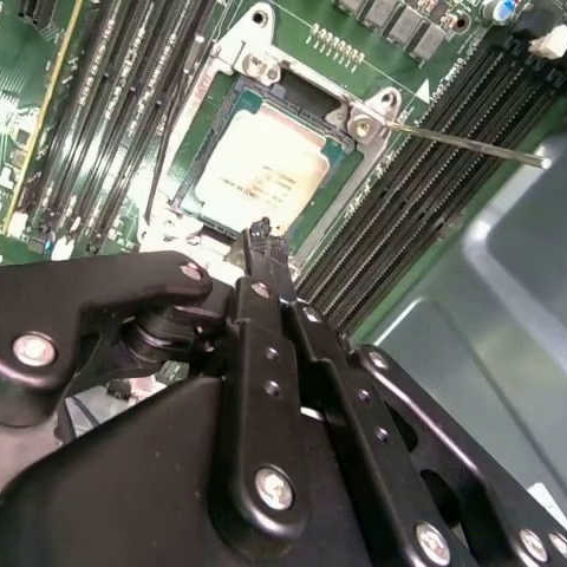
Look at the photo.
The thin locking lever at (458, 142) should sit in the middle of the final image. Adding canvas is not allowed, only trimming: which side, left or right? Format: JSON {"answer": "left"}
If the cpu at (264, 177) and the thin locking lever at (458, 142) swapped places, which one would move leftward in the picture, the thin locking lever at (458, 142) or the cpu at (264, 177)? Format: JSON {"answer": "the thin locking lever"}
